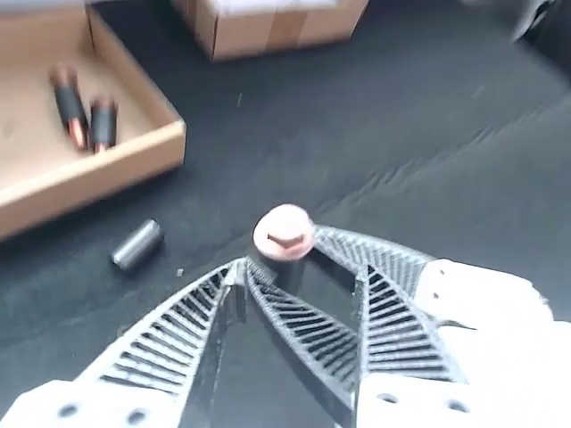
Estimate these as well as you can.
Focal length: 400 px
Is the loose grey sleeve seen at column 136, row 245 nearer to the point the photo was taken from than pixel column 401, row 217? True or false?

true

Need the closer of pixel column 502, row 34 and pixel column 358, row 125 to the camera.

pixel column 358, row 125

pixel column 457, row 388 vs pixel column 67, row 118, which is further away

pixel column 67, row 118

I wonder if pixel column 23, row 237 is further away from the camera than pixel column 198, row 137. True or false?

false

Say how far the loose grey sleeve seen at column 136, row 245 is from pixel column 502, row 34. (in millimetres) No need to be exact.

about 627 mm

